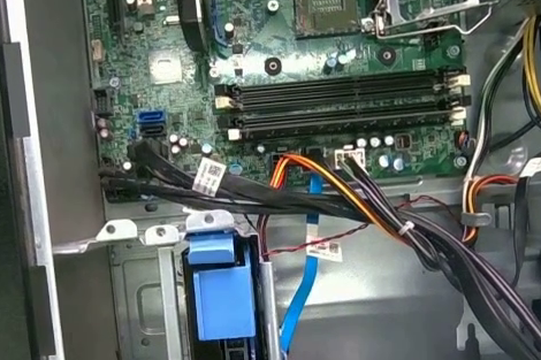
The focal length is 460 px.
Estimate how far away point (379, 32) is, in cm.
29.5
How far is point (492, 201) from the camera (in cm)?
27.1
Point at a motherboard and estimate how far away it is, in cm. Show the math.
Position in the image: (241, 61)
Endpoints: (91, 68), (463, 68)
Size in the image = 463 − 91 = 372 px
Physical size ≈ 24.1 cm
Depth = focal length × physical size / size in the image = 460 × 24.1 / 372 = 29.8 cm
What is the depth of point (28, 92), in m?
0.155
